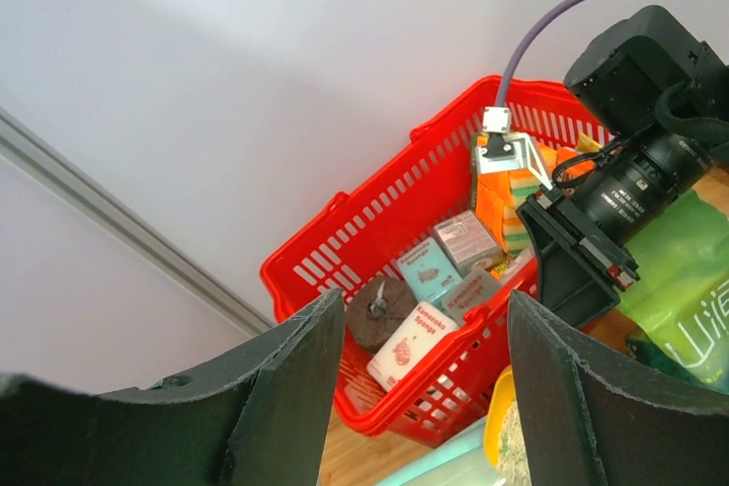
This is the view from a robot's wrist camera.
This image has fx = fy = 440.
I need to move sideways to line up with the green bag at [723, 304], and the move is 25 centimetres to the right.
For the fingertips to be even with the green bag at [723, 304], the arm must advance 11 centimetres.
